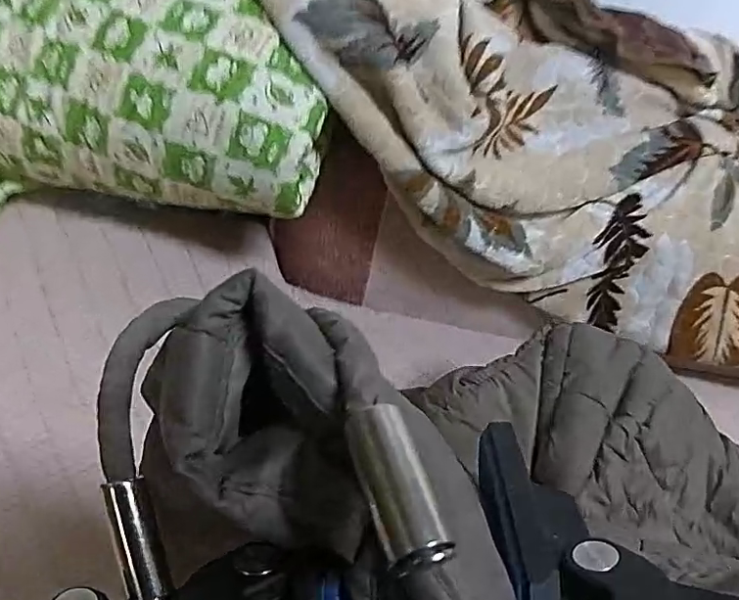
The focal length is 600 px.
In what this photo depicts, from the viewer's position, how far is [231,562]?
83mm

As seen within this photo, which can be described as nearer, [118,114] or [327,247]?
[118,114]

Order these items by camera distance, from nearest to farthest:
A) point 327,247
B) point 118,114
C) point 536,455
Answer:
point 536,455
point 118,114
point 327,247

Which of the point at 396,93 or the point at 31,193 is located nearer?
the point at 396,93

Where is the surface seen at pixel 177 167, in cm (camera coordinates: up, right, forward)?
(10.2, -15.1, 44.7)

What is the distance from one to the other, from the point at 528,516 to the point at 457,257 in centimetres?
46.5

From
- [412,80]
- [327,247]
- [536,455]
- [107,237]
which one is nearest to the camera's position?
[536,455]

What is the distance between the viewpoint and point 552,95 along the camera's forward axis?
558mm

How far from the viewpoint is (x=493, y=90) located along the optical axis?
51.0 cm

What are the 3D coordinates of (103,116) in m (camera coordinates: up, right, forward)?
(0.141, -0.211, 0.424)

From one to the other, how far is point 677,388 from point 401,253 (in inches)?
11.47

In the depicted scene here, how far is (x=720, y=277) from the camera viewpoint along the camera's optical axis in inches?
22.01

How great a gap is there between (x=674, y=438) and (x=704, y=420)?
4.1 centimetres

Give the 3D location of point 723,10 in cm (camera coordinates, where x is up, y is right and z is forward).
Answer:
(41.1, 49.3, 67.0)

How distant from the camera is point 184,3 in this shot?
1.396 feet

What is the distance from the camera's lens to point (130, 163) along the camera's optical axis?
449mm

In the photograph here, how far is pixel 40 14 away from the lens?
409mm

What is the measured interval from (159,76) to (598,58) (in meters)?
0.444

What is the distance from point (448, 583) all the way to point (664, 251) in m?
0.570

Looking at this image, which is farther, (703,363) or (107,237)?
(703,363)

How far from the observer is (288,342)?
3.92 inches

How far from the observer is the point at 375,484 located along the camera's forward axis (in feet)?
0.270

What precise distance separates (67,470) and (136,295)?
17.6 cm
